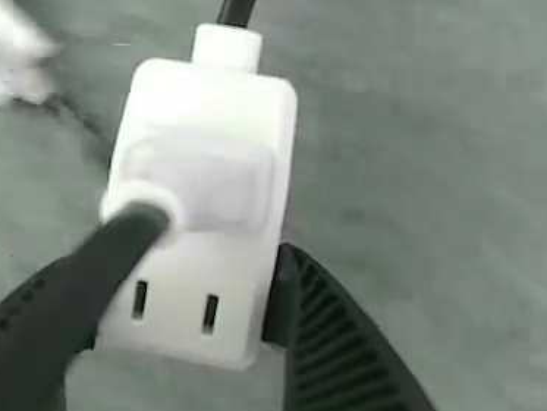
Depth reading at the spot at column 167, row 328? Round it.
~0.12 meters
At what distance from the camera does the spot at column 467, row 103 appear? Round it.
~0.26 meters
the depth at the spot at column 79, row 87? Round it.
~0.22 meters
With the spot at column 339, row 395 as zero, what's the depth of the spot at column 361, row 226? Round it.
~0.15 meters
What's the straight distance from the spot at column 339, row 395 over to the spot at column 467, row 103? Round it.
~0.19 meters
So how far away from us is the spot at column 377, row 195 in this picture? Round it.
~0.25 meters
